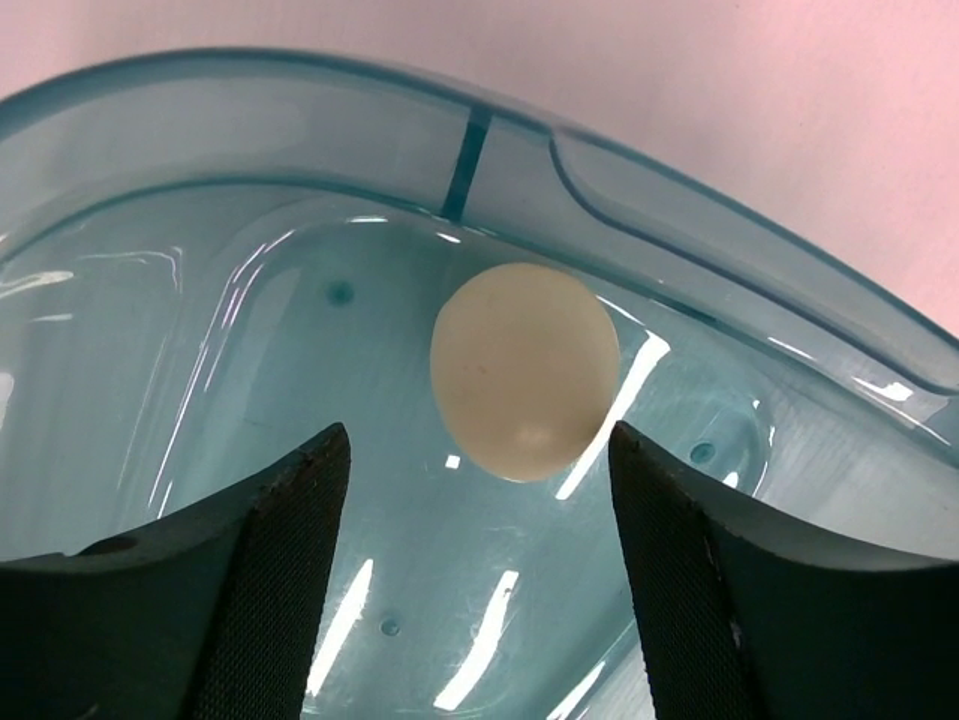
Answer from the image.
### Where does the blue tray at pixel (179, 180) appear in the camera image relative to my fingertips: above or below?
Above.

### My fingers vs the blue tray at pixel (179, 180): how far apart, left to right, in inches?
Left by 3.2 inches.

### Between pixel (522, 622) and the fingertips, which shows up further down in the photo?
Pixel (522, 622).

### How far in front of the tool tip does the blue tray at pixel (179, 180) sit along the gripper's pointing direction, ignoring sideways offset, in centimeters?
Approximately 6.0 centimeters.

